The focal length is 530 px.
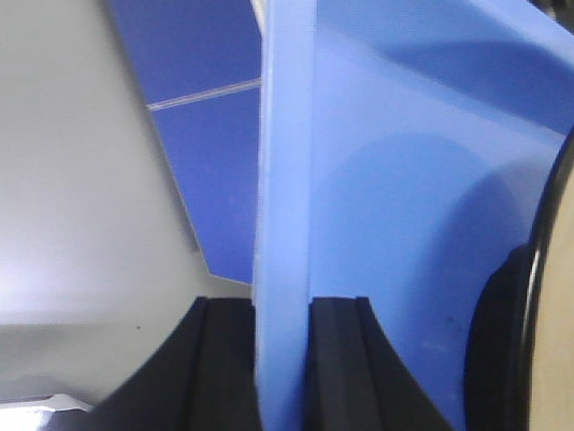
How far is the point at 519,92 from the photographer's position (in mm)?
219

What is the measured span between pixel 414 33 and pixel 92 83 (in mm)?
1043

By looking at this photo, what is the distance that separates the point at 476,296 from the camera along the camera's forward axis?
0.21 meters

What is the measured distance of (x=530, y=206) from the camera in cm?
24.0

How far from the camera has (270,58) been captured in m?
0.12

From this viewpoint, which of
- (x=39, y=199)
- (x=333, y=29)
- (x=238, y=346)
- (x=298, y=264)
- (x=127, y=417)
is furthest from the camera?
(x=39, y=199)

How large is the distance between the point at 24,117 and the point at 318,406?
110.5cm

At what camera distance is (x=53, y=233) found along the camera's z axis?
40.36 inches

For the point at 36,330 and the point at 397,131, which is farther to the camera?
the point at 36,330

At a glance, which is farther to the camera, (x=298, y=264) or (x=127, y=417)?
(x=298, y=264)

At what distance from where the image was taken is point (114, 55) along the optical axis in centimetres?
117.5

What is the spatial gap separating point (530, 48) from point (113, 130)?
104.5 centimetres

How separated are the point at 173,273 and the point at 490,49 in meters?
1.05

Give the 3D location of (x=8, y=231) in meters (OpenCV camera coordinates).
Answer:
(-0.516, 0.030, 0.987)

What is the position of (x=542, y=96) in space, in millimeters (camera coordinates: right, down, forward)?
(108, -51, 225)

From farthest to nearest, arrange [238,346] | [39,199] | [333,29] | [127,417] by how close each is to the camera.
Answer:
1. [39,199]
2. [333,29]
3. [238,346]
4. [127,417]

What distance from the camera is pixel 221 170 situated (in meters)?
1.10

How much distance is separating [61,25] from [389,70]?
1.04 m

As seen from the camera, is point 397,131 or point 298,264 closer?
point 298,264

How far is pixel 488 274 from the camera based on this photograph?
0.715 feet

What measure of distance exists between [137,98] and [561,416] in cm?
113.8

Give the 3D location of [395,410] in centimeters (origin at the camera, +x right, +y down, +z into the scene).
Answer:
(1.6, 2.8, 7.8)

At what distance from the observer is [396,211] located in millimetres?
187
